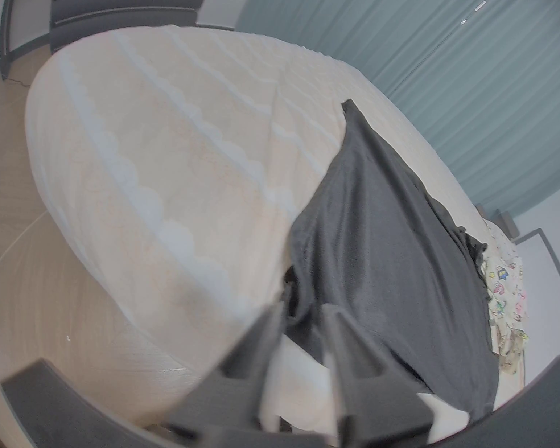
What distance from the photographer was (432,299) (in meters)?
0.167

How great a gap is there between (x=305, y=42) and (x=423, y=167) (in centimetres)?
158.3

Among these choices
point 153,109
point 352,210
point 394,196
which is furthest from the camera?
point 394,196

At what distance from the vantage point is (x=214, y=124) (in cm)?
15.1

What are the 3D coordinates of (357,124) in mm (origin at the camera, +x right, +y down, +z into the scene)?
(138, -179, 294)

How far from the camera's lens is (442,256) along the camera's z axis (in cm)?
22.9

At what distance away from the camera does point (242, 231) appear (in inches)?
4.82

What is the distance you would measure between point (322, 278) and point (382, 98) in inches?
41.89

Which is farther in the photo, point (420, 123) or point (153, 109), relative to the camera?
point (420, 123)

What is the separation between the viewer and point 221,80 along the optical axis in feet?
0.620

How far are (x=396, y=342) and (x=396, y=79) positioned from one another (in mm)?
1685

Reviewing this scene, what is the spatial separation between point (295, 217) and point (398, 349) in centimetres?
13.6

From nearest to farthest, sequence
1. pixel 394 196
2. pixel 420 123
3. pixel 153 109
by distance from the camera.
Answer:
pixel 153 109
pixel 394 196
pixel 420 123

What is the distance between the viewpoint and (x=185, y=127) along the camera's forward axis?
0.135m

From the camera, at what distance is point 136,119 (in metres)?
0.116

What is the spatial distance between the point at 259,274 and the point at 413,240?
21.2cm

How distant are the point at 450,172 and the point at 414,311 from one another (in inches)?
50.80

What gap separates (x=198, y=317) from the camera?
3.82 inches

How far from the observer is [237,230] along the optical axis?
121mm

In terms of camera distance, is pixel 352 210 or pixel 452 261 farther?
pixel 452 261

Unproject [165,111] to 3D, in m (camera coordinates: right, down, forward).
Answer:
(-0.099, -0.092, 0.132)

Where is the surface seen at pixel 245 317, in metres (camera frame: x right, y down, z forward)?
(-0.021, 0.053, 0.103)
